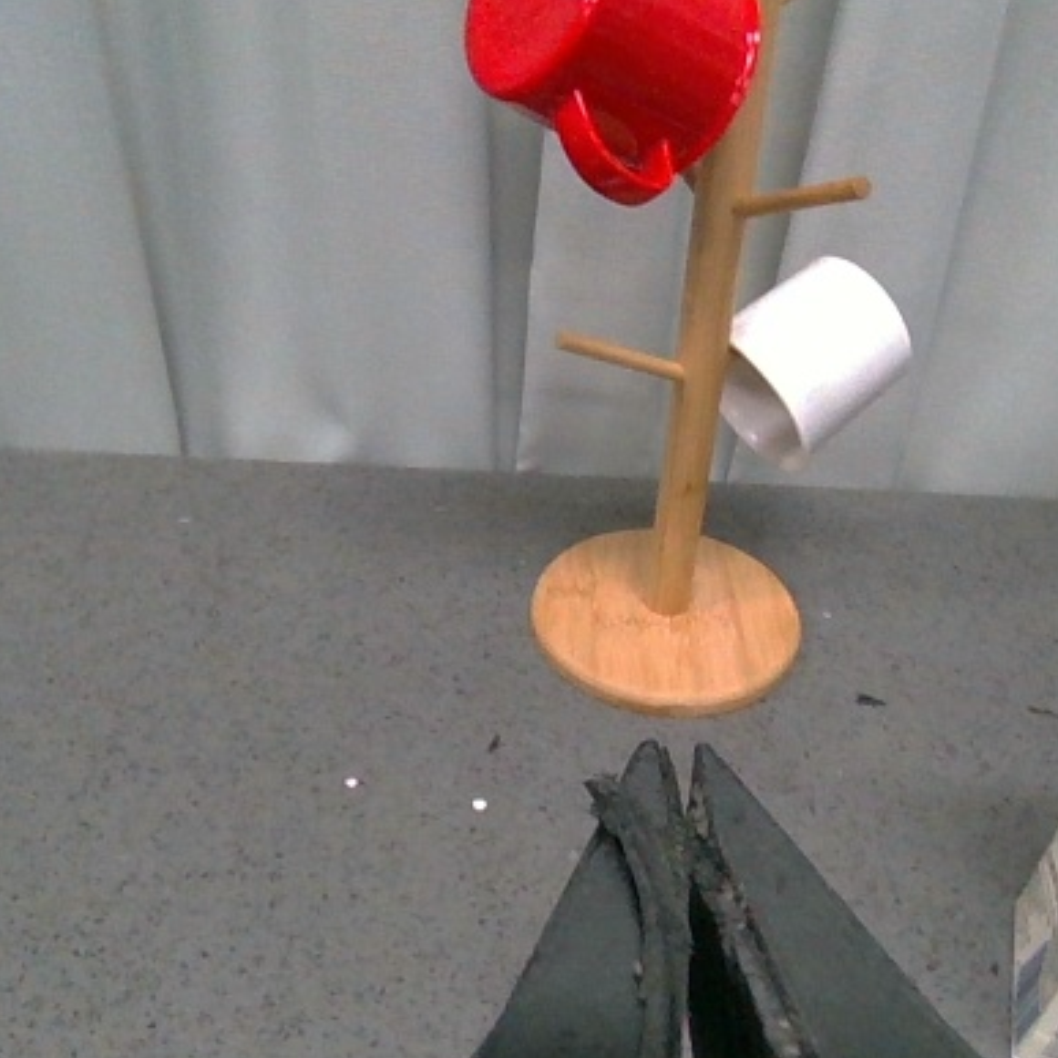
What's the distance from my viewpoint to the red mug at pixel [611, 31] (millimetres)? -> The depth is 322 millimetres.
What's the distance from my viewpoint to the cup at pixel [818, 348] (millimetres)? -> The depth is 450 millimetres.
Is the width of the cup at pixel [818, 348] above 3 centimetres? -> Yes
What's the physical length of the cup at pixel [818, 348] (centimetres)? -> Roughly 9.2 centimetres at its longest.
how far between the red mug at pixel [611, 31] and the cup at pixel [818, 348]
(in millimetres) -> About 171 millimetres apart.
